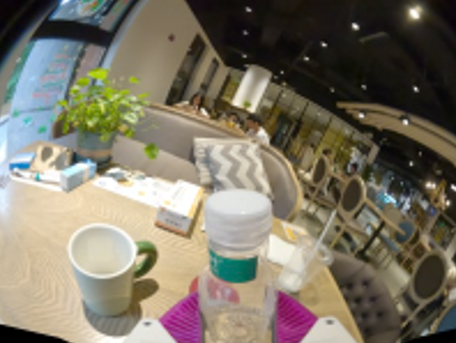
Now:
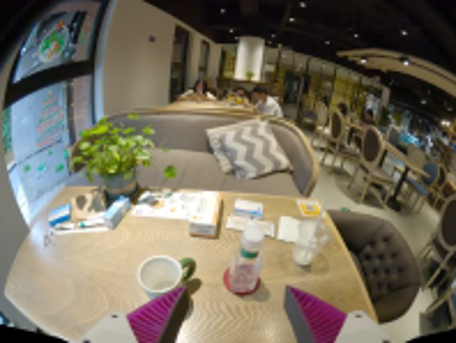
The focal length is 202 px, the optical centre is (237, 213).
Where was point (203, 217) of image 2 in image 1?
[178, 206]
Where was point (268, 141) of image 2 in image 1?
[254, 164]
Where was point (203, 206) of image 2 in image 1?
[180, 194]
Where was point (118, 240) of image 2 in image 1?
[67, 205]
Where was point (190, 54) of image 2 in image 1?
[198, 67]
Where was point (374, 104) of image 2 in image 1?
[358, 160]
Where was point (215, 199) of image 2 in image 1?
[195, 191]
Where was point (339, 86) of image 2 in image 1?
[329, 136]
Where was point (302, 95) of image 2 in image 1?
[290, 138]
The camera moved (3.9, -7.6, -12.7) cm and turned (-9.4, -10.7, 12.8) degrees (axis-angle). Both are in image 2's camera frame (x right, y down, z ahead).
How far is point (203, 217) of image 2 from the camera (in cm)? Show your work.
Same point in image 1: (178, 206)
Lens distortion: small
Without the rotation = (178, 206) rotated by (9.4, 10.7, -12.8) degrees = (213, 182)
Shift in y = 182 - 217 = -35 px
Pixels from centre = 182 - 213 = -31 px
Depth = (focal length * move down - pixels from centre * move ahead) / shift = (202 * (-7.6) - (-31) * (-12.7)) / (-35) = (-1535.2 - 393.7) / (-35) = -1928.9 / (-35) = 55.1 cm
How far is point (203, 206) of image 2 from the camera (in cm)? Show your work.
Same point in image 1: (180, 194)
Lens distortion: small
Without the rotation = (180, 194) rotated by (9.4, 10.7, -12.8) degrees = (212, 170)
Shift in y = 170 - 206 = -36 px
Pixels from centre = 170 - 213 = -43 px
Depth = (focal length * move down - pixels from centre * move ahead) / shift = (202 * (-7.6) - (-43) * (-12.7)) / (-36) = (-1535.2 - 546.1) / (-36) = -2081.3 / (-36) = 57.8 cm
